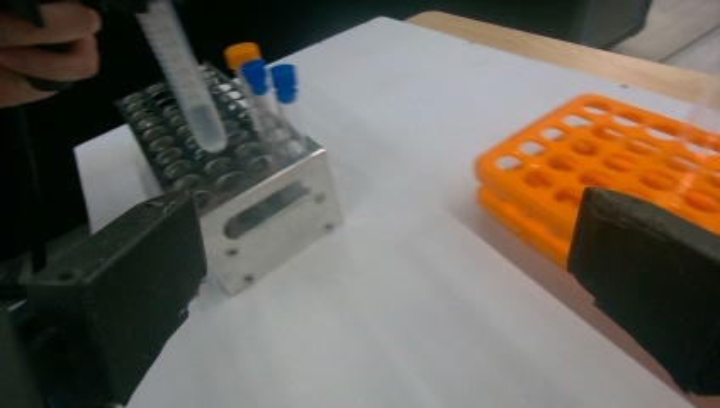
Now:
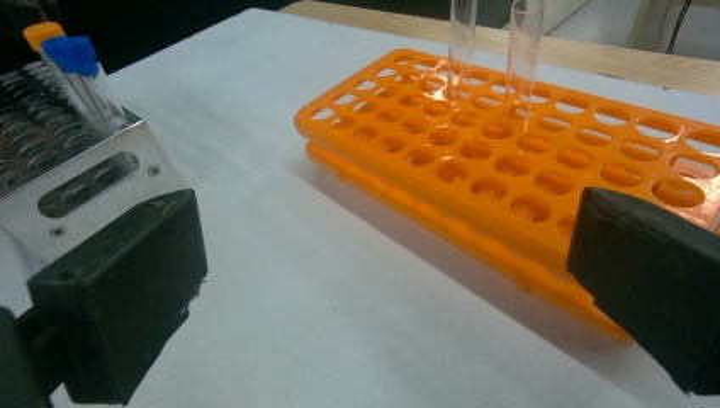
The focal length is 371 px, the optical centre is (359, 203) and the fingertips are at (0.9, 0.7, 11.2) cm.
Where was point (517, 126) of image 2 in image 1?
out of view
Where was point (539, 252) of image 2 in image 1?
out of view
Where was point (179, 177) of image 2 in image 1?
[338, 206]
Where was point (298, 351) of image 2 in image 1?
out of view
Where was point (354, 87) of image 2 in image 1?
[539, 134]
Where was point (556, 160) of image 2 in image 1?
out of view
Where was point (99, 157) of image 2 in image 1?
[280, 183]
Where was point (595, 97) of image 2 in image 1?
out of view
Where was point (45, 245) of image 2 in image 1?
[221, 264]
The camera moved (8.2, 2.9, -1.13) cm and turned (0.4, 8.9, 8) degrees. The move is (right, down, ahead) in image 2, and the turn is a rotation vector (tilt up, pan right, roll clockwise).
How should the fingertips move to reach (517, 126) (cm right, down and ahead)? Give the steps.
Same point in image 1: out of view, so can't triangulate
Estimated depth ~ 21.8 cm
Right of the camera = (x - centre x) * depth / focal length = (517 - 359) * 21.8 / 371 = 9.3 cm
Down from the camera = (y - centre y) * depth / focal length = (126 - 203) * 21.8 / 371 = -4.5 cm
Offset = (right, down, depth) - fingertips = (9.3, -4.5, 21.8) - (0.9, 0.7, 11.2) = (8.4, -5.2, 10.6) cm
Is that point where the fingertips would close? no
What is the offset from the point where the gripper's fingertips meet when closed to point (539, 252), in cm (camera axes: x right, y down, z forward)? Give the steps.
Same point in image 1: out of view, so can't triangulate
Estimated depth ~ 16.5 cm
Right of the camera = (x - centre x) * depth / focal length = (539 - 359) * 16.5 / 371 = 8.0 cm
Down from the camera = (y - centre y) * depth / focal length = (252 - 203) * 16.5 / 371 = 2.2 cm
Offset = (right, down, depth) - fingertips = (8.0, 2.2, 16.5) - (0.9, 0.7, 11.2) = (7.1, 1.5, 5.3) cm
Is that point where the fingertips would close? no
